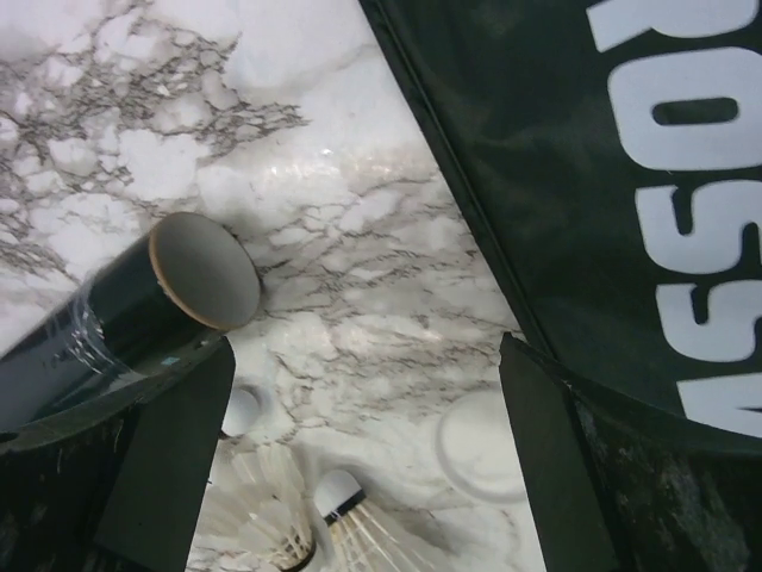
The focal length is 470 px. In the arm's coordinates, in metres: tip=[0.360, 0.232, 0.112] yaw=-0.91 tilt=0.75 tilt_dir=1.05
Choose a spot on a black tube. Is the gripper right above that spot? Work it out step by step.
Black tube: at (183, 286)
Going straight down, the gripper lands at: (433, 293)
Offset right in the picture ≈ -0.103 m
Offset up in the picture ≈ 0.009 m
Picture right, in the arm's axes = (cos(yaw), sin(yaw)) = (cos(-0.91), sin(-0.91)) = (0.614, -0.790)
Picture up, in the arm's axes = (-sin(yaw), cos(yaw)) = (0.790, 0.614)
Move = offset right × picture right + offset up × picture up = -0.103 × (0.614, -0.790) + 0.009 × (0.790, 0.614) = (-0.056, 0.087) m
New position = tip + move = (0.360, 0.232) + (-0.056, 0.087) = (0.304, 0.319) m
Length of the move = √((-0.056)² + 0.087²) = 0.103 m
Lined up (within 0.02 m)? 0.103 ≥ 0.02, so no
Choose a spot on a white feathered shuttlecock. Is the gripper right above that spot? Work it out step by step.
White feathered shuttlecock: at (257, 513)
Going straight down, the gripper lands at: (433, 293)
Offset right in the picture ≈ -0.118 m
Offset up in the picture ≈ -0.157 m
Picture right, in the arm's axes = (cos(yaw), sin(yaw)) = (cos(-0.91), sin(-0.91)) = (0.614, -0.790)
Picture up, in the arm's axes = (-sin(yaw), cos(yaw)) = (0.790, 0.614)
Move = offset right × picture right + offset up × picture up = -0.118 × (0.614, -0.790) + (-0.157) × (0.790, 0.614) = (-0.196, -0.003) m
New position = tip + move = (0.360, 0.232) + (-0.196, -0.003) = (0.164, 0.229) m
Length of the move = √((-0.196)² + (-0.003)²) = 0.196 m
Lined up (within 0.02 m)? 0.196 ≥ 0.02, so no
